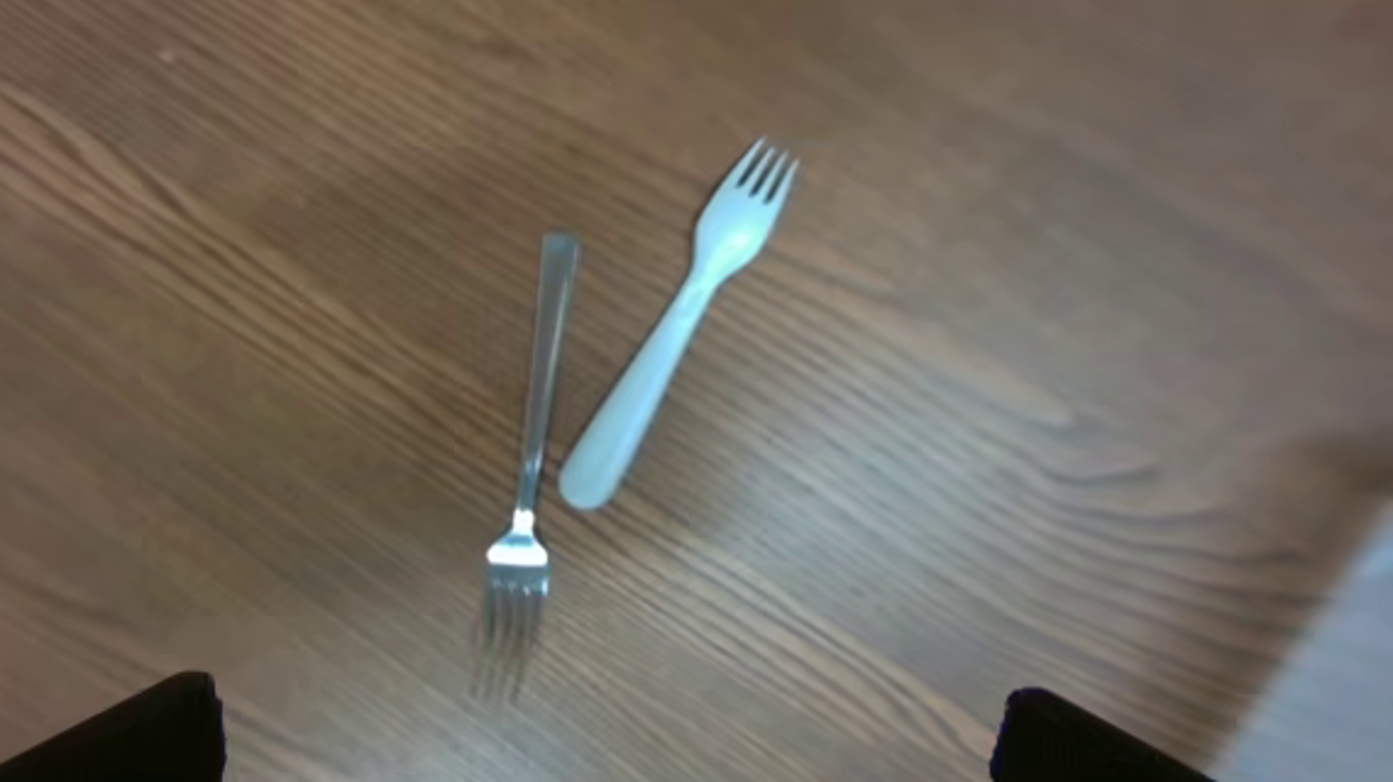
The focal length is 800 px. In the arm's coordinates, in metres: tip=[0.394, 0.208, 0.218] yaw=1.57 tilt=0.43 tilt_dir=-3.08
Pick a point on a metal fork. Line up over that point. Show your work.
Metal fork: pixel (516, 555)
Going straight down, the gripper lands at: (627, 503)
Error right in the picture ≈ -0.044 m
Error up in the picture ≈ -0.022 m
Picture right, in the arm's axes = (cos(yaw), sin(yaw)) = (cos(1.57), sin(1.57)) = (0.001, 1.000)
Picture up, in the arm's axes = (-sin(yaw), cos(yaw)) = (-1.000, 0.001)
Move = error right × picture right + error up × picture up = -0.044 × (0.001, 1.000) + (-0.022) × (-1.000, 0.001) = (0.022, -0.044) m
Target = tip + move = (0.394, 0.208) + (0.022, -0.044) = (0.416, 0.164) m
Distance to move = √(0.022² + (-0.044)²) = 0.049 m
Lined up already (within 0.02 m)? 0.049 ≥ 0.02, so no
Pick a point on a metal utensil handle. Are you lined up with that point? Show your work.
Metal utensil handle: pixel (558, 248)
Going straight down, the gripper lands at: (627, 503)
Error right in the picture ≈ -0.028 m
Error up in the picture ≈ 0.101 m
Picture right, in the arm's axes = (cos(yaw), sin(yaw)) = (cos(1.57), sin(1.57)) = (0.001, 1.000)
Picture up, in the arm's axes = (-sin(yaw), cos(yaw)) = (-1.000, 0.001)
Move = error right × picture right + error up × picture up = -0.028 × (0.001, 1.000) + 0.101 × (-1.000, 0.001) = (-0.101, -0.028) m
Target = tip + move = (0.394, 0.208) + (-0.101, -0.028) = (0.293, 0.180) m
Distance to move = √((-0.101)² + (-0.028)²) = 0.105 m
Lined up (within 0.02 m)? 0.105 ≥ 0.02, so no
